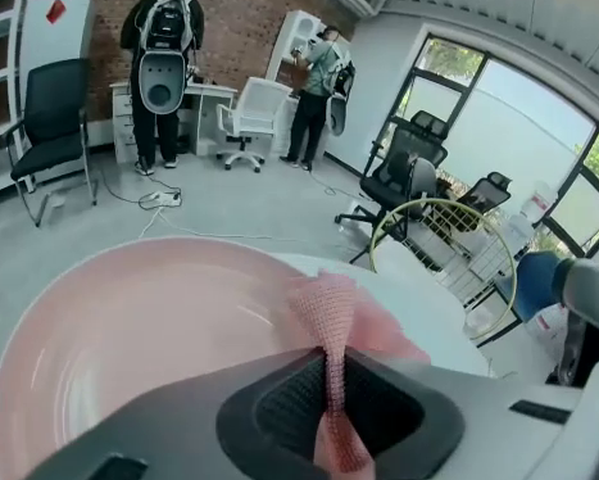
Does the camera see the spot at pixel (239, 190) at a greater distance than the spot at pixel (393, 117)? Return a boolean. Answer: false
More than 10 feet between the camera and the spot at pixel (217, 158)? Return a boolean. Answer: false
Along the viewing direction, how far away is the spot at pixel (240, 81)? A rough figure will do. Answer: about 7 feet
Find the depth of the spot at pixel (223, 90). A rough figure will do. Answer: about 5 feet
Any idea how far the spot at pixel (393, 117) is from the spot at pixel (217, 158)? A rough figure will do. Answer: about 8 feet
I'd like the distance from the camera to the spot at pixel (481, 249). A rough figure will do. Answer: about 6 feet
